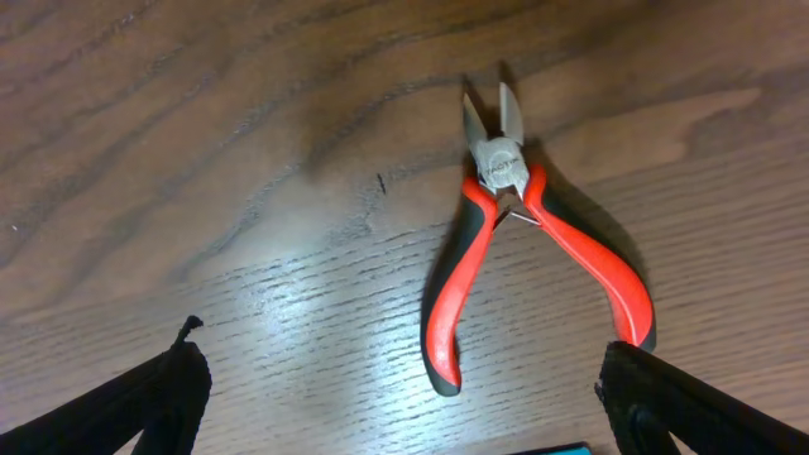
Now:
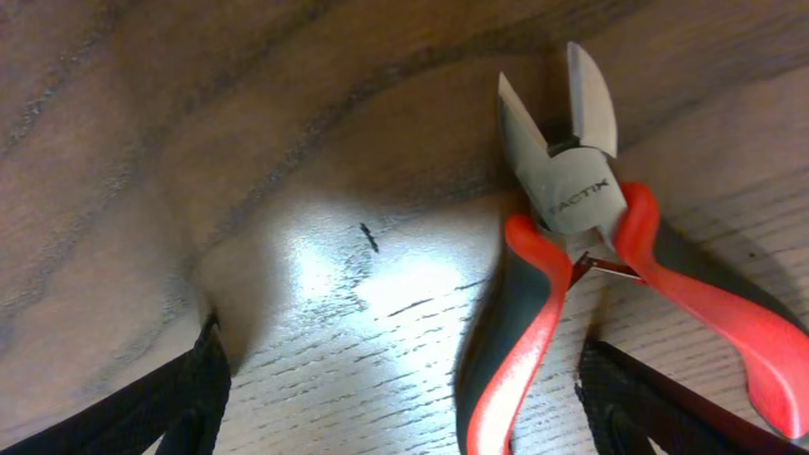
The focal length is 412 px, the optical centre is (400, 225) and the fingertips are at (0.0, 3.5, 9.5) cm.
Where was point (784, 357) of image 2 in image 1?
[627, 291]
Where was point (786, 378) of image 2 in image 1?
[628, 306]
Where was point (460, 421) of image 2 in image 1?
[422, 330]
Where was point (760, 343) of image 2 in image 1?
[612, 277]
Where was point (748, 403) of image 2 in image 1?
[615, 335]
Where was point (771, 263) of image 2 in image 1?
[622, 231]
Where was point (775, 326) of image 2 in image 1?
[623, 268]
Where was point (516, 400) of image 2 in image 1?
[460, 300]
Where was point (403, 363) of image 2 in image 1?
[390, 279]
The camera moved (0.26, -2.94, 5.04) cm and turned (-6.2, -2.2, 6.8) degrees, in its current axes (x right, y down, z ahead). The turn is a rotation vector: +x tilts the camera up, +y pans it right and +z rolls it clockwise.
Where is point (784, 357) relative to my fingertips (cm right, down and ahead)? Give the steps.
Match in image 1: (627, 291)
Lens distortion: small
Corrected for the turn = (627, 291) rotated by (6.2, 2.2, -6.8) degrees = (650, 218)
Parallax in y = 218 - 357 = -139 px
Pixels from centre = 218 - 225 = -7 px
Depth = (focal length * move down - pixels from centre * move ahead) / parallax = (412 * (-2.94) - (-7) * 5.04) / (-139) = (-1211.28 - (-35.28)) / (-139) = -1176 / (-139) = 8.5 cm
Right of the camera = (x - centre x) * depth / focal length = (784 - 400) * 8.5 / 412 = 7.9 cm
Down from the camera = (y - centre y) * depth / focal length = (357 - 225) * 8.5 / 412 = 2.7 cm
Offset = (right, down, depth) - fingertips = (7.9, 2.7, 8.5) - (0.0, 3.5, 9.5) = (7.9, -0.8, -1.0) cm
Is that point where the fingertips would close? no
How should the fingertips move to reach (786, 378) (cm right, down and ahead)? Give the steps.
Match in image 1: (628, 306)
Lens distortion: small
Corrected for the turn = (628, 306) rotated by (6.2, 2.2, -6.8) degrees = (652, 233)
Parallax in y = 233 - 378 = -145 px
Pixels from centre = 233 - 225 = 8 px
Depth = (focal length * move down - pixels from centre * move ahead) / parallax = (412 * (-2.94) - 8 * 5.04) / (-145) = (-1211.28 - 40.32) / (-145) = -1251.6 / (-145) = 8.6 cm
Right of the camera = (x - centre x) * depth / focal length = (786 - 400) * 8.6 / 412 = 8.1 cm
Down from the camera = (y - centre y) * depth / focal length = (378 - 225) * 8.6 / 412 = 3.2 cm
Offset = (right, down, depth) - fingertips = (8.1, 3.2, 8.6) - (0.0, 3.5, 9.5) = (8.1, -0.3, -0.9) cm
Is that point where the fingertips would close? no
